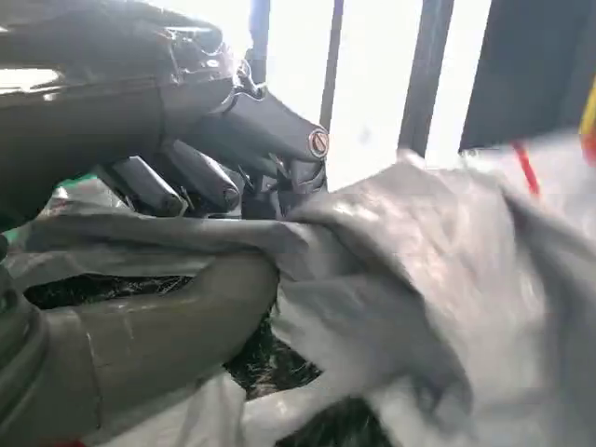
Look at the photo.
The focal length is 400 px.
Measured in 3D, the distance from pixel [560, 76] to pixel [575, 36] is 2.2 centimeters.
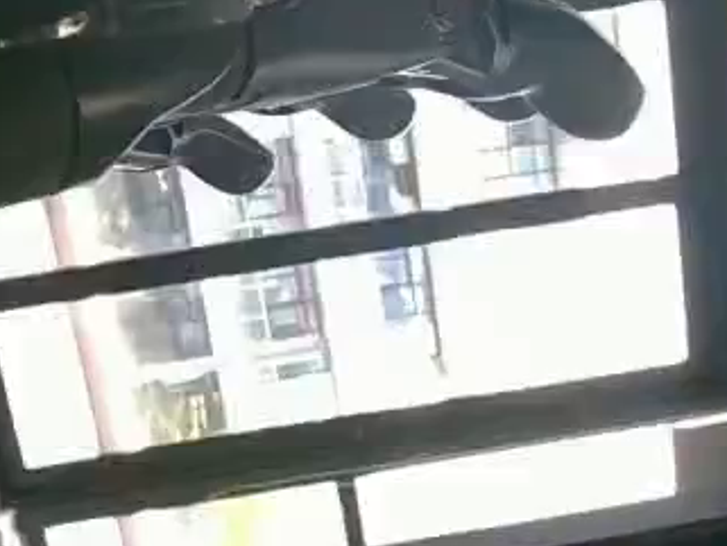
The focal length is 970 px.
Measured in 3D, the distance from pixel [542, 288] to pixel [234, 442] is 99.8 centimeters.
